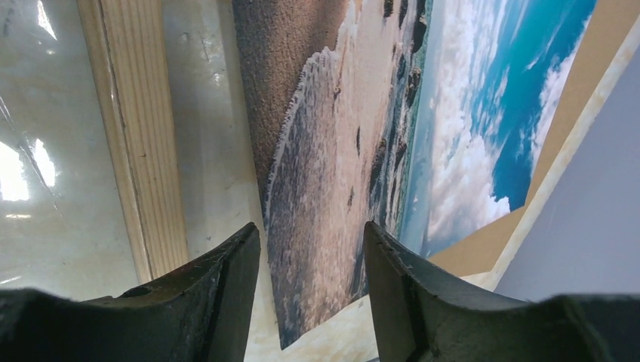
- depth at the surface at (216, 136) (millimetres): 138
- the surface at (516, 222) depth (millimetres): 375
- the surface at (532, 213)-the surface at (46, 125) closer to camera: surface at (46, 125)
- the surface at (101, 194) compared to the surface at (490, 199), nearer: surface at (101, 194)
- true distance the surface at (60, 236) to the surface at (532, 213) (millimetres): 456
